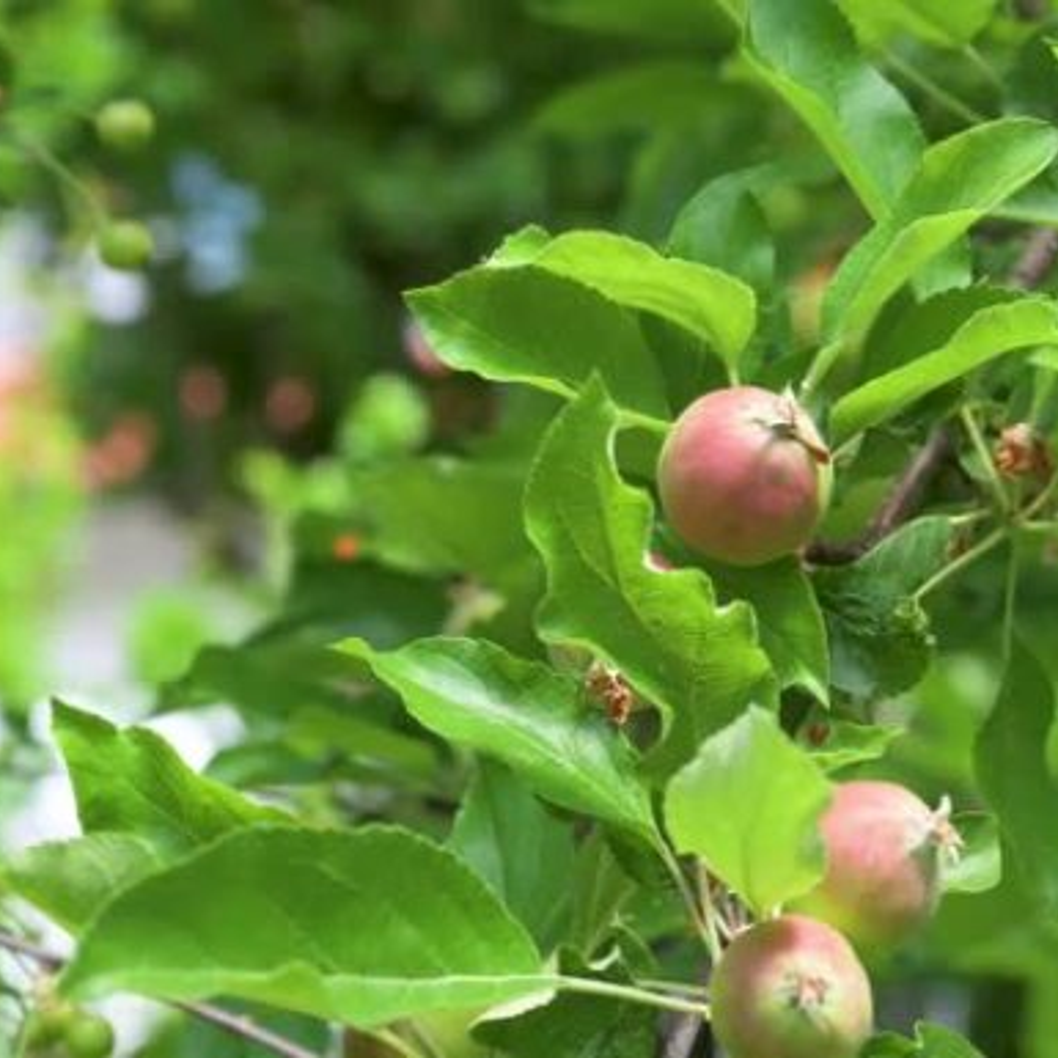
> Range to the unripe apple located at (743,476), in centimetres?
The unripe apple located at (743,476) appears at a camera distance of 75.2 cm.
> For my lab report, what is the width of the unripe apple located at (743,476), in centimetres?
From the image, the width of the unripe apple located at (743,476) is estimated at 3.0 cm.
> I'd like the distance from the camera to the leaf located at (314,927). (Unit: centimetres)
Looking through the camera, the leaf located at (314,927) is about 69.6 cm away.
